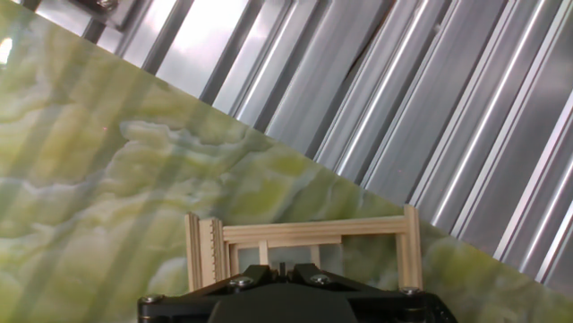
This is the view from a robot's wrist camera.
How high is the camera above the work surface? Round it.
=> The camera is 27 cm above the work surface.
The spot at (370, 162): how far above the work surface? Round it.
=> The spot at (370, 162) is 0 cm above the work surface.
